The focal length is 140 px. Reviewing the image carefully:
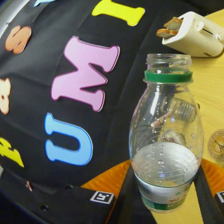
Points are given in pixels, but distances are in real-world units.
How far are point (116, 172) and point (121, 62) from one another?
0.64m

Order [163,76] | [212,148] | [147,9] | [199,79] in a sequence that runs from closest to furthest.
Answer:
[163,76], [212,148], [199,79], [147,9]

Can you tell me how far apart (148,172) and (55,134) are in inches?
29.72

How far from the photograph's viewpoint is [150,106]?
0.284 feet

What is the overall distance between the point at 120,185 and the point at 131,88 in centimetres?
61.8

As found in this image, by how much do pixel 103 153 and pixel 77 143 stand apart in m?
0.16

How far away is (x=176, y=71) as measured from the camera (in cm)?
7.5

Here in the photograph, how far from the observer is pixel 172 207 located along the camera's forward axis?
113 millimetres

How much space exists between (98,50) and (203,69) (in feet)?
1.67

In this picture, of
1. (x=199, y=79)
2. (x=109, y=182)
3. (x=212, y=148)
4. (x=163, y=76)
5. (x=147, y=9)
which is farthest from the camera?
(x=147, y=9)

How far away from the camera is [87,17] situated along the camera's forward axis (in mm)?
626

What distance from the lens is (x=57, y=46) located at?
0.67 meters

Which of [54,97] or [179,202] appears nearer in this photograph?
[179,202]

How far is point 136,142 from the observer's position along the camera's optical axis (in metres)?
0.10

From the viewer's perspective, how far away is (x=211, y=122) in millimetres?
327

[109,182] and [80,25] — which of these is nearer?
[109,182]

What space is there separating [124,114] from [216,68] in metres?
0.49

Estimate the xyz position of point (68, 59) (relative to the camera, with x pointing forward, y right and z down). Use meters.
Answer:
(0.670, -0.254, -0.298)

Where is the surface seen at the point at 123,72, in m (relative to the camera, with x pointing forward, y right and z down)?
(0.662, 0.046, -0.220)

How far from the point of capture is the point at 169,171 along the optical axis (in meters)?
0.09

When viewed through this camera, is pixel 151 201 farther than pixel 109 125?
No

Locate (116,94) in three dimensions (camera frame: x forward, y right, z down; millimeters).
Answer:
(685, 21, -99)

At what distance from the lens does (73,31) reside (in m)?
0.65
